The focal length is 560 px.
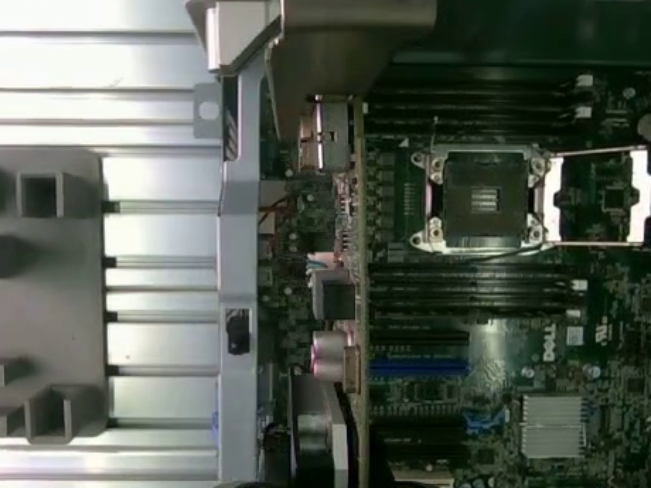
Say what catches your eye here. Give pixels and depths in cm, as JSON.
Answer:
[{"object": "gpu", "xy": [334, 480], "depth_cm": 11.2}]

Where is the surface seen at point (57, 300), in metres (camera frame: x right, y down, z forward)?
(-0.191, 0.040, 0.385)

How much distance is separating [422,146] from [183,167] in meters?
0.167

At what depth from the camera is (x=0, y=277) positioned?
36.6 cm

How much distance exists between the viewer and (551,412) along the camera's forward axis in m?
0.389

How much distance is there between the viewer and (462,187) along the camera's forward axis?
15.27 inches

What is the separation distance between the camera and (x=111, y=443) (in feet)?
1.286

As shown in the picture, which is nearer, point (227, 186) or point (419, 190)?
point (227, 186)

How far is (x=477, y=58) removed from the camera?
0.382 metres

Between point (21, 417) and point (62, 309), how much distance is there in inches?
3.29

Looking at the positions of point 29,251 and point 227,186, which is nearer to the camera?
point 227,186

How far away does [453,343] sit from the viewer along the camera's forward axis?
15.29 inches

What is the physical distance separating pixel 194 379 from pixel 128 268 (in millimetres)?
94

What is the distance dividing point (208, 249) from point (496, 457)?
0.253 meters

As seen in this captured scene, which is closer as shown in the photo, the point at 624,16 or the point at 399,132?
the point at 624,16

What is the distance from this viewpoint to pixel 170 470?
394 mm

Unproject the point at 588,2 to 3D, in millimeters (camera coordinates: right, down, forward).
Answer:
(125, -115, 278)

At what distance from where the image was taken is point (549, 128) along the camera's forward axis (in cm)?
39.1
